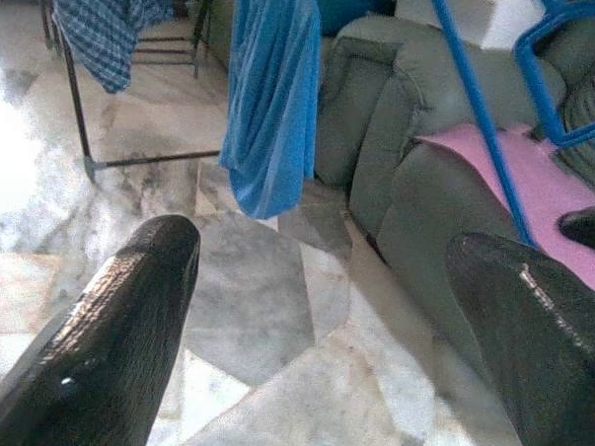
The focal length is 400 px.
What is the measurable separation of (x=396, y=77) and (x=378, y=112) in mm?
119

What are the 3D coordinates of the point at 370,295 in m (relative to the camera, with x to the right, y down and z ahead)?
(0.192, 0.188, 1.054)

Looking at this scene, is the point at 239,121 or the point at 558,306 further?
the point at 239,121

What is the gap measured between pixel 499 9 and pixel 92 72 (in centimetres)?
87.4

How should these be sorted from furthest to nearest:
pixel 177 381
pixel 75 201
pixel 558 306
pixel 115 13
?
pixel 75 201
pixel 177 381
pixel 115 13
pixel 558 306

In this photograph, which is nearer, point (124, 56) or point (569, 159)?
point (124, 56)

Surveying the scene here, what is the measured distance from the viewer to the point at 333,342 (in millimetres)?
934

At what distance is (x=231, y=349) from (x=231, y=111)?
1.685 ft

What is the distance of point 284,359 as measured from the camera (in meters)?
0.881

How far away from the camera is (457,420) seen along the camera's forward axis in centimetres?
87.1

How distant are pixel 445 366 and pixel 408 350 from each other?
0.312 ft

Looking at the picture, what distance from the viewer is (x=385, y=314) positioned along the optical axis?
1.022 meters

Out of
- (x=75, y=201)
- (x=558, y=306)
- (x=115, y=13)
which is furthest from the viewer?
(x=75, y=201)

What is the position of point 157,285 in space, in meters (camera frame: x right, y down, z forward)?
(-0.025, 0.011, 0.073)

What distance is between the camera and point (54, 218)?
1.008 meters

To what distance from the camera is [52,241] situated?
96.2cm

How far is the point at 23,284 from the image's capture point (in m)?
0.870

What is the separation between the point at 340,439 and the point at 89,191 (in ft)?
2.887

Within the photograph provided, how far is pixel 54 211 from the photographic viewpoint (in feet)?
3.354

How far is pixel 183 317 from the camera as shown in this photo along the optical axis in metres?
0.085

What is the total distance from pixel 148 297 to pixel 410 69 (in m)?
0.908

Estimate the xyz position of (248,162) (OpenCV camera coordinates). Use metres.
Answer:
(-0.107, -0.134, 0.880)
